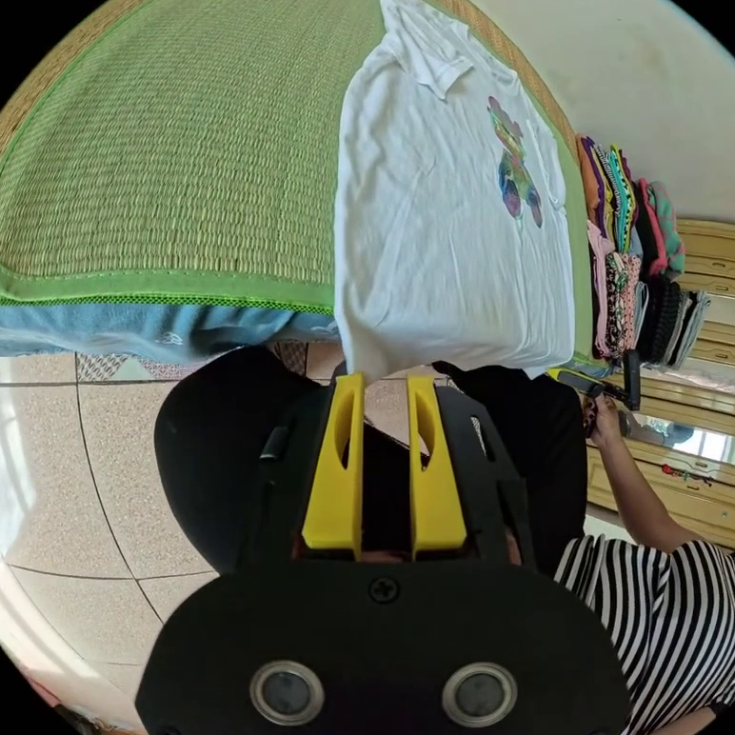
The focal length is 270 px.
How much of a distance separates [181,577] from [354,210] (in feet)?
3.95

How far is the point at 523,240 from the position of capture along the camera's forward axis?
365mm

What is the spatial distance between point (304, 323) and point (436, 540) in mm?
197

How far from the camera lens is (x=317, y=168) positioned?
179 mm

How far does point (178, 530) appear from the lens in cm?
65.8

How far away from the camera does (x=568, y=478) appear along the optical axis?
1.316 feet

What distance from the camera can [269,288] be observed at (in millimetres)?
168

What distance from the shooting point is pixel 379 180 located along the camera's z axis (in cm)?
20.7

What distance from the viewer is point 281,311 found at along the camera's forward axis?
0.646ft

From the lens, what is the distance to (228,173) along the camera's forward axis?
0.477 feet

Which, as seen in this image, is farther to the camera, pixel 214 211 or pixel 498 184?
pixel 498 184

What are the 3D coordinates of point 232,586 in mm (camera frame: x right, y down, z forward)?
(-31, 48, 43)

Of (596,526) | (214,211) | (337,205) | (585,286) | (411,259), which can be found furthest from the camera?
(596,526)

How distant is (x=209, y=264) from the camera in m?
0.15

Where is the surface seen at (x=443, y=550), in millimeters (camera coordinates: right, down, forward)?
(19, 47, 57)

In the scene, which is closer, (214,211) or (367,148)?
(214,211)

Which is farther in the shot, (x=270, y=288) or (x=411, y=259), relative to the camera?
(x=411, y=259)

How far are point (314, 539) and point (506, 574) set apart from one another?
0.156 feet

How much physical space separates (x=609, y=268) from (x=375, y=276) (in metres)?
0.99

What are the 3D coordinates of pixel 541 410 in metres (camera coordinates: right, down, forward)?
(0.369, 0.087, 0.489)

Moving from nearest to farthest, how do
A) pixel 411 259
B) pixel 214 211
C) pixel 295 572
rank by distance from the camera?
pixel 295 572
pixel 214 211
pixel 411 259

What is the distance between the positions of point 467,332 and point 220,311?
0.812ft
